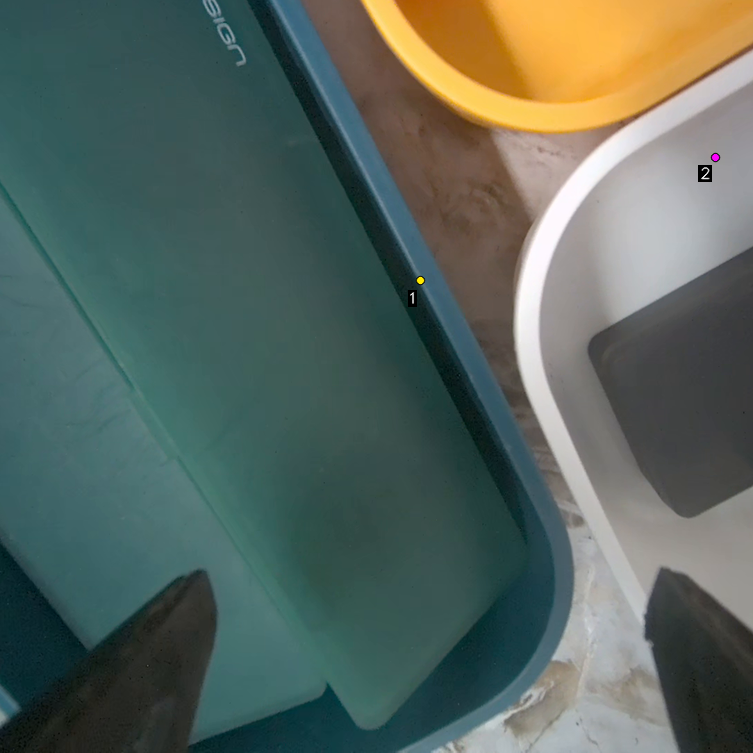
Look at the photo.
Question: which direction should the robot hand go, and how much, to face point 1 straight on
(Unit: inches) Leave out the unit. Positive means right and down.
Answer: -0.2, -1.9

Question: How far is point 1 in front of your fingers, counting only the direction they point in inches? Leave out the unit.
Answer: 1.8

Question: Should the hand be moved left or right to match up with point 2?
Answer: right

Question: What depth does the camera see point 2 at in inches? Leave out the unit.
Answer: 6.8

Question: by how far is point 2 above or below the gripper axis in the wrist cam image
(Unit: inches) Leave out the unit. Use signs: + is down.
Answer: -2.6

